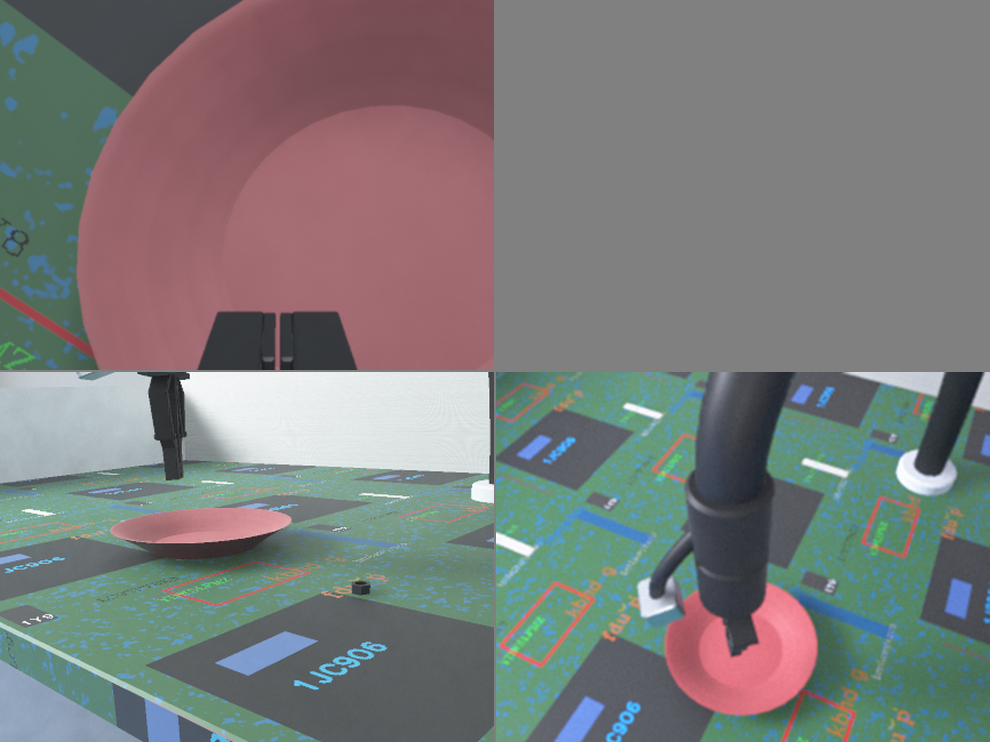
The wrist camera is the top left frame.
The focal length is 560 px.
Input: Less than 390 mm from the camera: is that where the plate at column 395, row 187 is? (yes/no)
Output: yes
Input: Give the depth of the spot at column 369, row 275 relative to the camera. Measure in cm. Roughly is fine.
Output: 18 cm
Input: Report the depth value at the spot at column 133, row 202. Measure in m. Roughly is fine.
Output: 0.16 m
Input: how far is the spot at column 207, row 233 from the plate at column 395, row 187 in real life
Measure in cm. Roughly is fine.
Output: 6 cm
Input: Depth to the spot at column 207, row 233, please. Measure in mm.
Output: 173 mm
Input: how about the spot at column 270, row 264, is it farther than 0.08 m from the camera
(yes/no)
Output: yes
